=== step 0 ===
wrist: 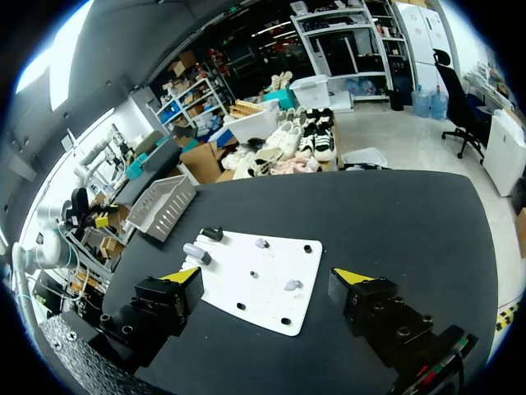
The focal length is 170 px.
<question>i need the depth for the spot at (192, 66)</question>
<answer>Around 94.3 inches.</answer>
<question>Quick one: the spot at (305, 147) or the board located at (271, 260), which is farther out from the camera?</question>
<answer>The spot at (305, 147).</answer>
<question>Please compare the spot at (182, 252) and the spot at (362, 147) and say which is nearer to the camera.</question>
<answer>The spot at (182, 252).</answer>
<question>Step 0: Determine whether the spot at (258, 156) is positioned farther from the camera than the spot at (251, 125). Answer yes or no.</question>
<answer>No.</answer>
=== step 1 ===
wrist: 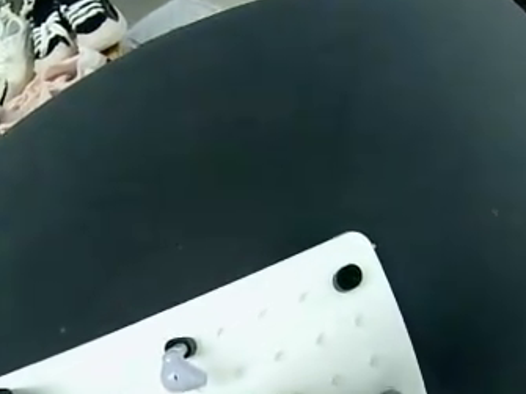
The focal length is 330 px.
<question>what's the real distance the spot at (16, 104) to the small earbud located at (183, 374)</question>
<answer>Around 23.7 inches.</answer>
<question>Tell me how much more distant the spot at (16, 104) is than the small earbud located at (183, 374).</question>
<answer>Around 14.4 inches.</answer>
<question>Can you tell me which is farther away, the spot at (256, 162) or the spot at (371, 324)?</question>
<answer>The spot at (256, 162).</answer>
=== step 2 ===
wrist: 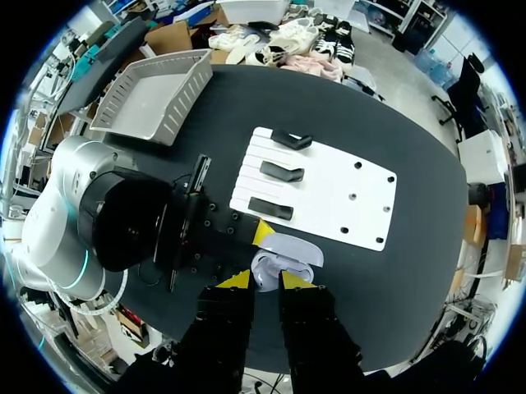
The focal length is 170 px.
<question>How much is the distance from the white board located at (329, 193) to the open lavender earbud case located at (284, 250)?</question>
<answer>Around 7.9 inches.</answer>
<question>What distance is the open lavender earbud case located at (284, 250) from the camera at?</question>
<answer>Around 4.6 inches.</answer>
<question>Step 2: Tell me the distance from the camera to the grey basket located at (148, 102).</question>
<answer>Around 13.1 inches.</answer>
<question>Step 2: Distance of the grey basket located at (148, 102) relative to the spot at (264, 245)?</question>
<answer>Around 19.7 inches.</answer>
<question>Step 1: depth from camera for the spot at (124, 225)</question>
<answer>Around 6.6 inches.</answer>
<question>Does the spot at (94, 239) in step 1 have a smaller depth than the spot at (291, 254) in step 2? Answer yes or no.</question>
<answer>No.</answer>
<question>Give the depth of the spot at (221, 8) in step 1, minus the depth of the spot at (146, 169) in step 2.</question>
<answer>41.2 inches.</answer>
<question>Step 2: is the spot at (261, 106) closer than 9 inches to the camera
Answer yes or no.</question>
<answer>No.</answer>
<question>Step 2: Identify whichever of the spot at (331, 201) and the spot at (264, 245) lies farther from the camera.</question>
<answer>The spot at (331, 201).</answer>
